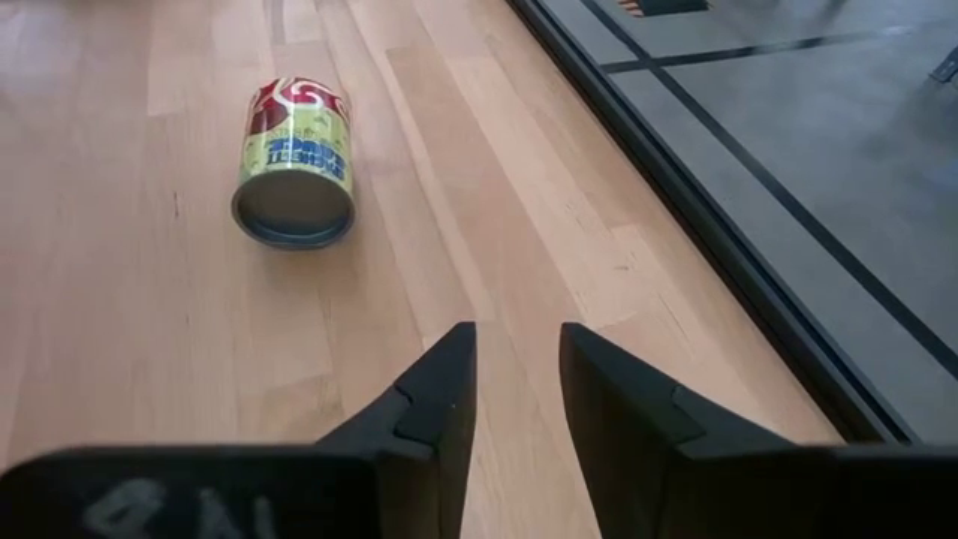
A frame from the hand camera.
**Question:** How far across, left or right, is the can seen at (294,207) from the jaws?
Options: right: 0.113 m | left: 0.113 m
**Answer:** left: 0.113 m

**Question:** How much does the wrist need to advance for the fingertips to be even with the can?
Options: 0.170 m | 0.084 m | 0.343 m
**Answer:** 0.170 m

